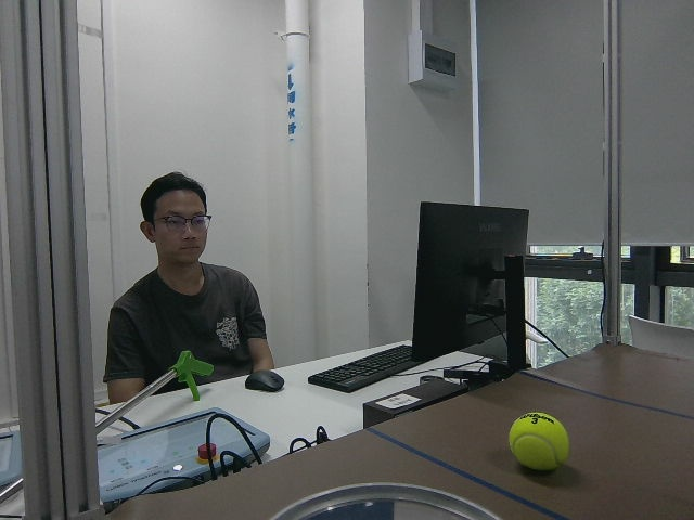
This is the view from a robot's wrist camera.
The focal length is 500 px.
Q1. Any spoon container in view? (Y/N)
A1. N

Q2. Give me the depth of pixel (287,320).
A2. 2.63 m

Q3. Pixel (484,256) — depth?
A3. 1.17 m

